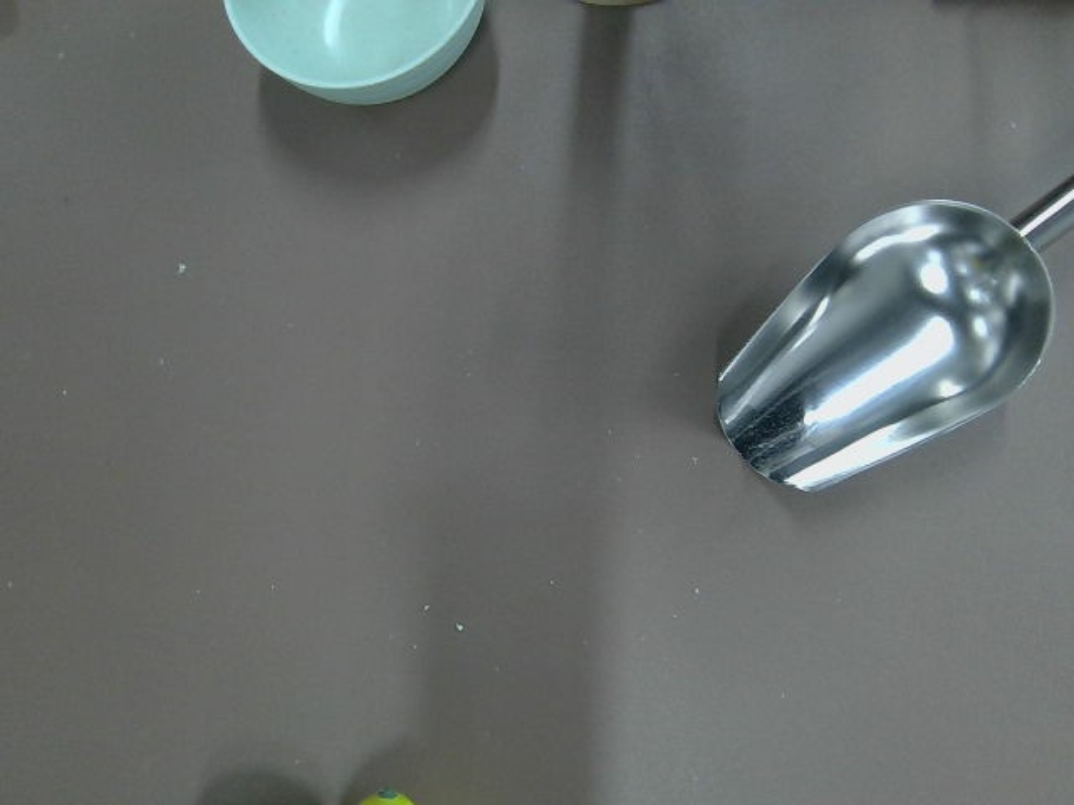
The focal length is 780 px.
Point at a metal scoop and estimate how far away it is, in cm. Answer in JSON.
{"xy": [915, 327], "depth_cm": 34.8}
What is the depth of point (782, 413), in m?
0.360
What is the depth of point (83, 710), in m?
0.414
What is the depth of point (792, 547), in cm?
37.1
